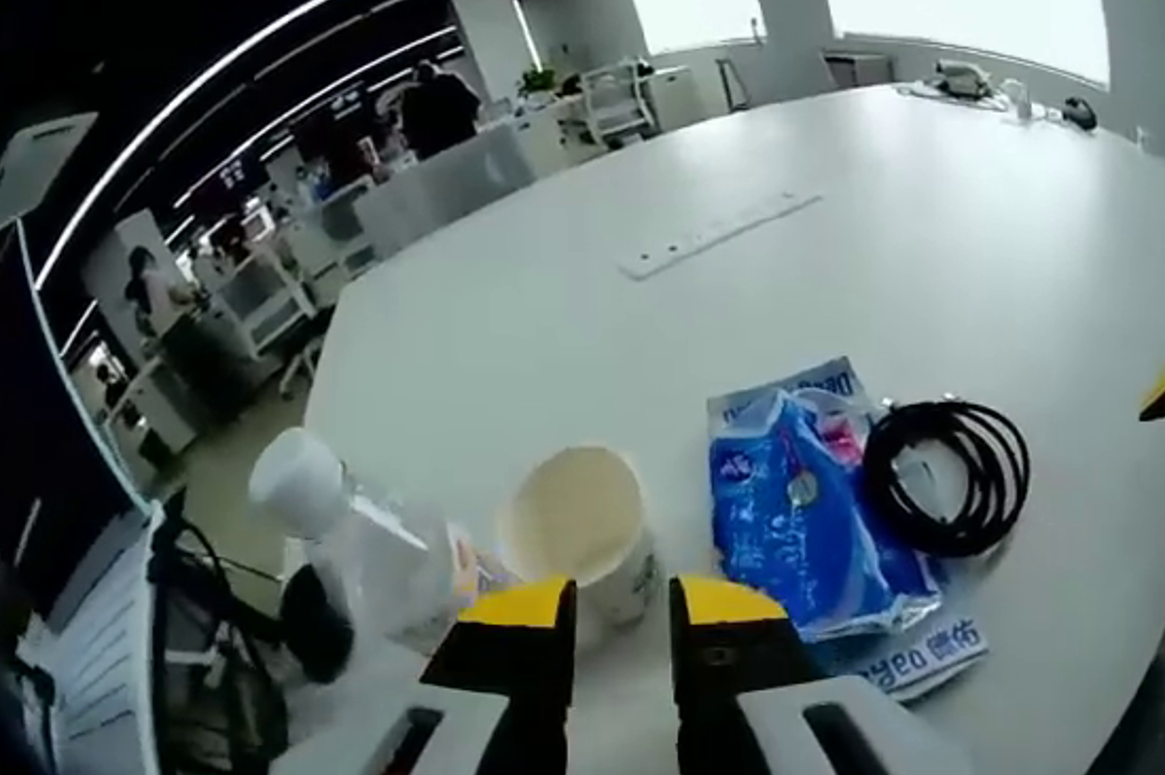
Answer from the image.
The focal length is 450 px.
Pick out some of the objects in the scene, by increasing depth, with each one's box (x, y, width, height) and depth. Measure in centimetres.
1. clear plastic bottle: [248, 428, 252, 226]; 12.7 cm
2. black coiled cable: [862, 398, 170, 159]; 19.4 cm
3. white paper cup: [498, 447, 161, 178]; 19.7 cm
4. blue plastic packet: [710, 390, 230, 252]; 20.6 cm
5. white power strip: [619, 193, 203, 87]; 49.4 cm
6. office chair: [216, 246, 106, 150]; 198.1 cm
7. office chair: [318, 184, 61, 93]; 208.7 cm
8. office chair: [582, 61, 75, 85]; 294.7 cm
9. green potted plant: [519, 66, 38, 34]; 302.6 cm

